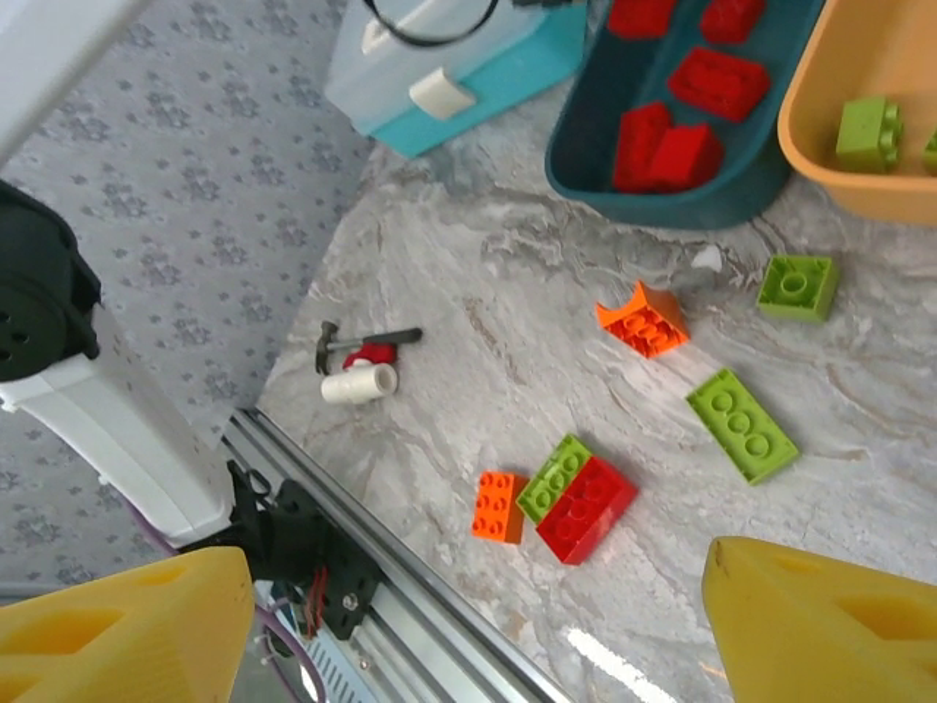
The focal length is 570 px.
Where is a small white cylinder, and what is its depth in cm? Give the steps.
Location: (366, 381)
Endpoints: (359, 365), (359, 403)
Size in the image = 403 - 365 = 38 px
Real size ≈ 3.8 cm
Depth = focal length × real size / size in the image = 570 × 3.8 / 38 = 57.0 cm
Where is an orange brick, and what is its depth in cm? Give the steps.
Location: (499, 519)
Endpoints: (495, 539), (505, 474)
Size in the image = √((505 - 495)² + (539 - 474)²) = 66 px
Real size ≈ 4.5 cm
Depth = focal length × real size / size in the image = 570 × 4.5 / 66 = 38.9 cm
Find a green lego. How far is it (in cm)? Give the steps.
Location: (756, 445)
Endpoints: (707, 382), (777, 471)
Size in the image = √((777 - 707)² + (471 - 382)²) = 113 px
Real size ≈ 6.5 cm
Depth = focal length × real size / size in the image = 570 × 6.5 / 113 = 32.8 cm
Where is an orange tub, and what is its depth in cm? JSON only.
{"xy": [873, 47], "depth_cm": 33.2}
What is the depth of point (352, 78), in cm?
58.4
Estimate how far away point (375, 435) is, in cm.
56.3
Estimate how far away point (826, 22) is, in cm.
30.6
